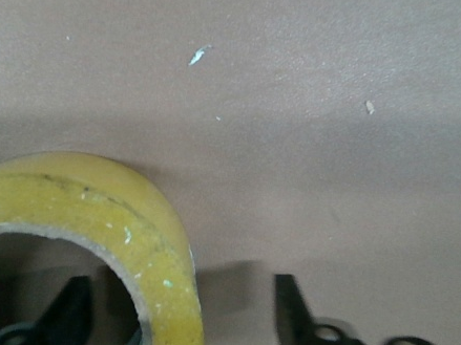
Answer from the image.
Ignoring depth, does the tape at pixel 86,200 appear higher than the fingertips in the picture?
yes
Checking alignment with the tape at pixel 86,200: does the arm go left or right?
left
